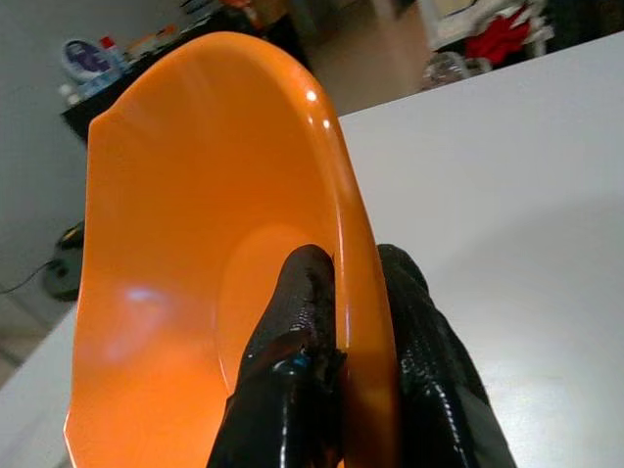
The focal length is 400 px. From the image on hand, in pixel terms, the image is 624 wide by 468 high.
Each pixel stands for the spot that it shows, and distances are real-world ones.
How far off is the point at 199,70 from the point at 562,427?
0.219 m

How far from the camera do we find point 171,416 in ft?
0.573

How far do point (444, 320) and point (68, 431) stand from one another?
0.185 metres

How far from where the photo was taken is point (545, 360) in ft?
0.710

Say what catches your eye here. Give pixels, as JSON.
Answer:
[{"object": "bowl", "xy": [196, 245]}]

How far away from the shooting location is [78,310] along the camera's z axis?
0.180 meters

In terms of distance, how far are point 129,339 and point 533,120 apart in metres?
0.389

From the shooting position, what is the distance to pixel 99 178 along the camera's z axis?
16.5 centimetres

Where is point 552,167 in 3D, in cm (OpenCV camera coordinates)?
(19.4, -5.4, 32.2)

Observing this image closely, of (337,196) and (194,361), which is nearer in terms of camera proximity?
(337,196)

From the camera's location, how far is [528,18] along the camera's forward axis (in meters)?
1.351

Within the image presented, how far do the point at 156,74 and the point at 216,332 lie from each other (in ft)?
0.364

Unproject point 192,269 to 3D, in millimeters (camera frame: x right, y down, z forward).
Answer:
(-54, 16, 181)

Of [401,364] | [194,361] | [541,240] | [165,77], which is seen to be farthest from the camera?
[541,240]

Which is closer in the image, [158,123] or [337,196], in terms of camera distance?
[337,196]

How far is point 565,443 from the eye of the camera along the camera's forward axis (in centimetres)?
18.7

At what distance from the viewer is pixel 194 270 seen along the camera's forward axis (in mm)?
181

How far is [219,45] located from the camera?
0.093 metres
